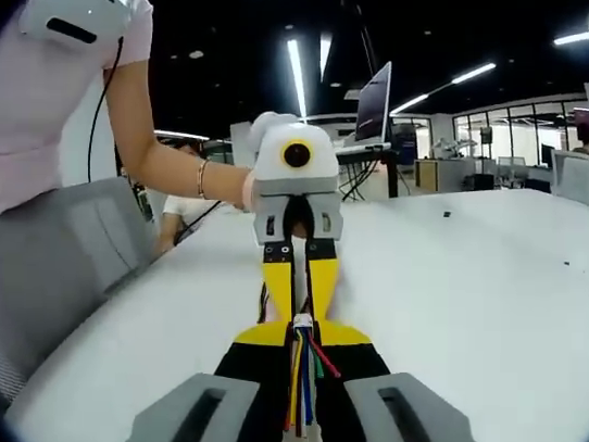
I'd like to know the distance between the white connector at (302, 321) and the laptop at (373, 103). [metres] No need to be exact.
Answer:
0.72 metres
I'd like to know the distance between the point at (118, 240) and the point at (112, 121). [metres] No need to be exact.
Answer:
0.19 metres
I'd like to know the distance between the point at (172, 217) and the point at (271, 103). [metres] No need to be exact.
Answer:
4.78 metres
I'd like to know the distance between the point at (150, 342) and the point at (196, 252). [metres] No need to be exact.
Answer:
0.23 metres
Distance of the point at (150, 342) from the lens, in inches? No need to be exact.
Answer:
6 inches
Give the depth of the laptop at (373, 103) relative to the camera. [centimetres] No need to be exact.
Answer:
64 centimetres
